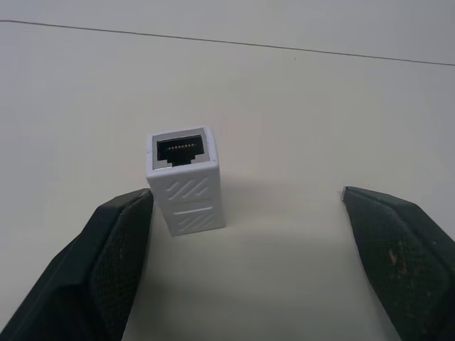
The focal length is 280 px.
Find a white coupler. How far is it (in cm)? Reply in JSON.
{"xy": [184, 180], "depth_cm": 8.4}
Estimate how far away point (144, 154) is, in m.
0.12
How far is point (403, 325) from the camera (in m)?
0.07
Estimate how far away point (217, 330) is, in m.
0.08
